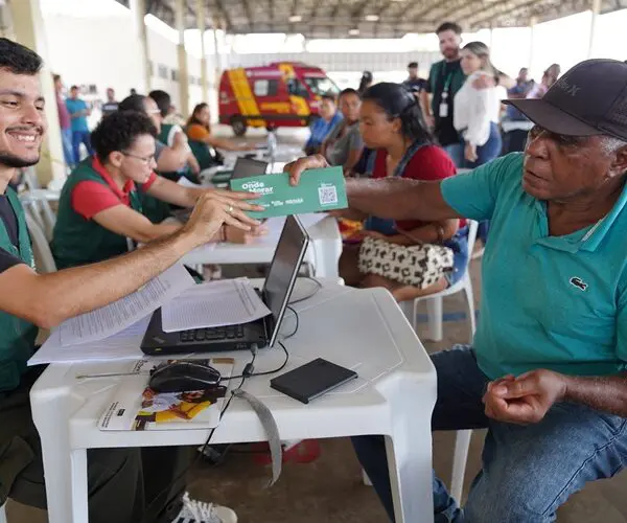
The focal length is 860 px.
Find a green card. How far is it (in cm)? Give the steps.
Pixel: (299, 196)
Opposite edges: (232, 189), (345, 190)
Size in the image = √((345 - 232)² + (190 - 189)²) = 113 px
Real size ≈ 22.2 cm
Depth = focal length · real size / size in the image = 860 · 22.2 / 113 = 169.0 cm
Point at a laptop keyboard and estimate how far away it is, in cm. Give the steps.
Pixel: (211, 334)
Opposite edges: (179, 337), (242, 332)
Size in the image = √((242 - 179)² + (337 - 332)²) = 63 px
Real size ≈ 12.3 cm
Depth = focal length · real size / size in the image = 860 · 12.3 / 63 = 167.9 cm
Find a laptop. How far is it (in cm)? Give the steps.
Pixel: (251, 330)
Opposite edges: (151, 355), (307, 244)
Size in the image = √((307 - 151)² + (355 - 244)²) = 191 px
Real size ≈ 37.0 cm
Depth = focal length · real size / size in the image = 860 · 37.0 / 191 = 166.6 cm
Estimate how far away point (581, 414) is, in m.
1.60
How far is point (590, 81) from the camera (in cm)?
160.6
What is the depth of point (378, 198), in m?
2.15
